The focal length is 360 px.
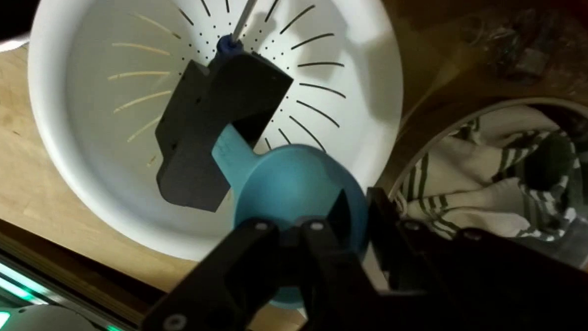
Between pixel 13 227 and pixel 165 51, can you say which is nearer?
pixel 165 51

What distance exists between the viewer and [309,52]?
360 millimetres

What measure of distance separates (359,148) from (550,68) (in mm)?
245

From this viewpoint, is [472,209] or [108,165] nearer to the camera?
[108,165]

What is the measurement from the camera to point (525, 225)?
14.97 inches

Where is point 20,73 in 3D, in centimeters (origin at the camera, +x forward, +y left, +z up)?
(38.8, 29.1, 9.8)

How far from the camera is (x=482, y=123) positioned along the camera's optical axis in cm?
35.6

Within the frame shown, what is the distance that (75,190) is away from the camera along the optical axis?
27.8 cm

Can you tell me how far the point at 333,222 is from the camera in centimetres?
14.1

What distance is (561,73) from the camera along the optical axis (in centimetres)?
39.4

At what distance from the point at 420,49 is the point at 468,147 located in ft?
0.40

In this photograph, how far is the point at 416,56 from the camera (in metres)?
0.41

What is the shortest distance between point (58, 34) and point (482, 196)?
15.67 inches

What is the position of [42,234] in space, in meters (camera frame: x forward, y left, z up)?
(0.460, 0.320, -0.088)

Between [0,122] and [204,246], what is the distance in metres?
0.29

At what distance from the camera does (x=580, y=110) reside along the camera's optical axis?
32.1 centimetres

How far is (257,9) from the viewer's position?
349 mm

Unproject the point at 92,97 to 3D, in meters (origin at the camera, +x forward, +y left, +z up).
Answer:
(0.280, 0.155, 0.053)

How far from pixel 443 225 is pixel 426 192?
41 millimetres

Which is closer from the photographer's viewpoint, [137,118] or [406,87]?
[137,118]

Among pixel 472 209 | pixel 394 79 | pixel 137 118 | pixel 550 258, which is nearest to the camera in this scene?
pixel 550 258

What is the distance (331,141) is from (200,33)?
168 millimetres

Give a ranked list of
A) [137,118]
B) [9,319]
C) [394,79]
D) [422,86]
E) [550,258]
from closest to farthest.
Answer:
[550,258], [394,79], [137,118], [422,86], [9,319]
